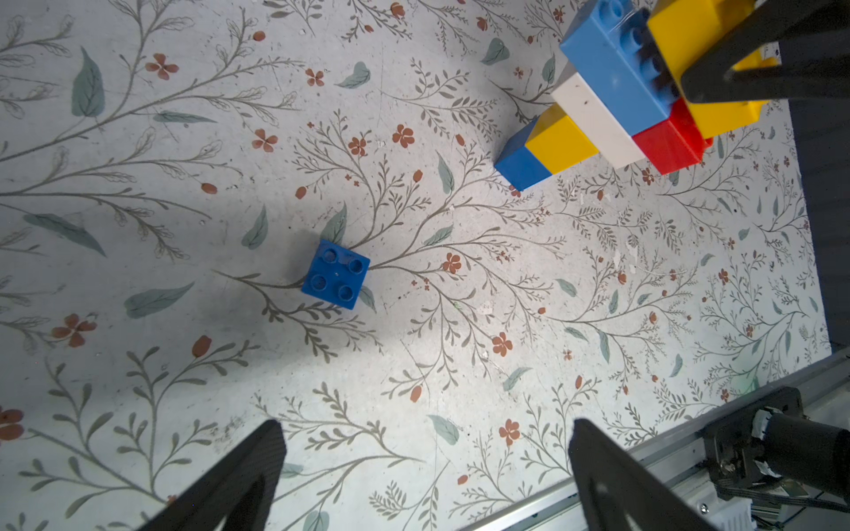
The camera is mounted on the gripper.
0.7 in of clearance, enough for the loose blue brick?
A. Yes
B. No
B
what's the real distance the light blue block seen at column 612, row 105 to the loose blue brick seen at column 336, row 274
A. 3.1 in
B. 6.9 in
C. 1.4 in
B
